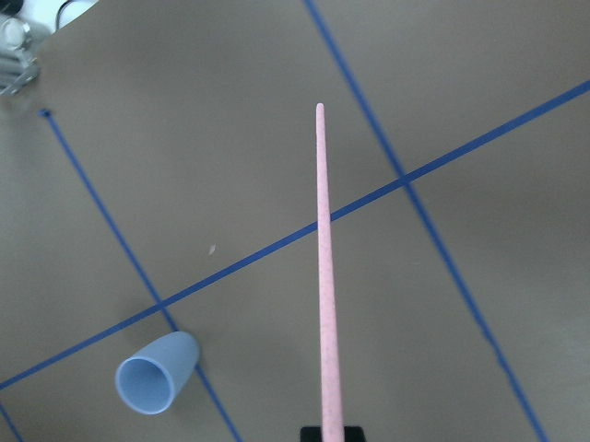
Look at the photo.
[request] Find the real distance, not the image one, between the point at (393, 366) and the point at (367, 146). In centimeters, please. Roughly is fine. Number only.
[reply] 29
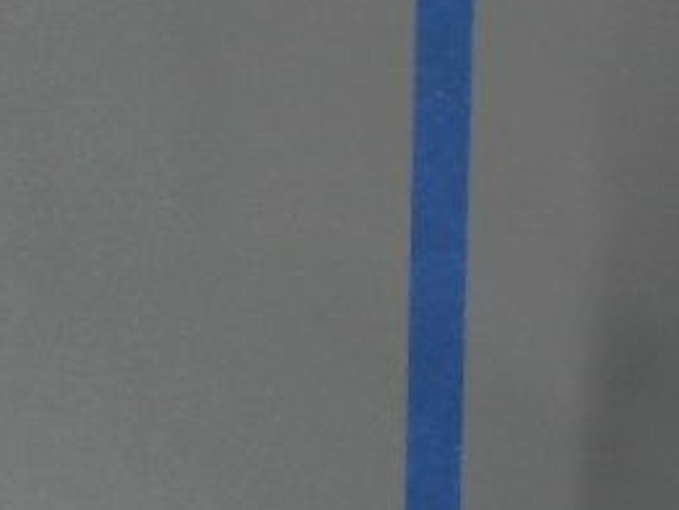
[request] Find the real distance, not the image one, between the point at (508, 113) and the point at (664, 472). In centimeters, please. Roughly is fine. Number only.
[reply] 7
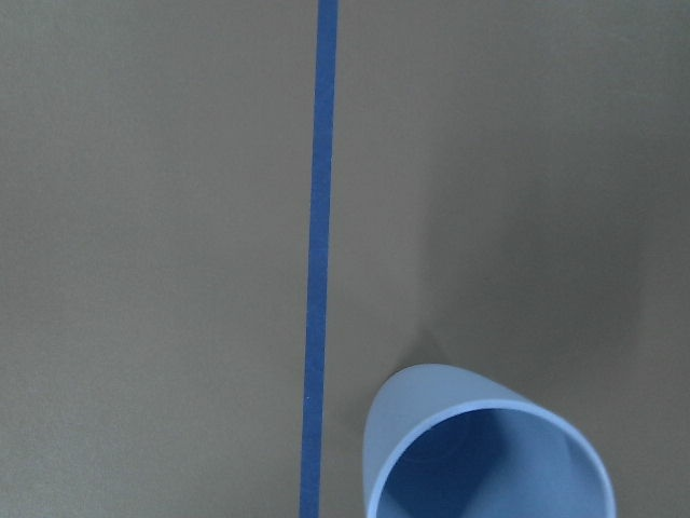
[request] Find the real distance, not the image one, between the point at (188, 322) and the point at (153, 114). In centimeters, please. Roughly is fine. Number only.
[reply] 10
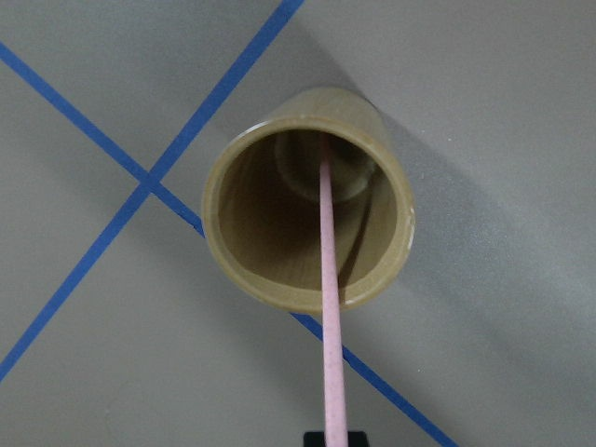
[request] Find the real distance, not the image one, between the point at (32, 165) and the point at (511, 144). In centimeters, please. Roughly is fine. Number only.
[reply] 33
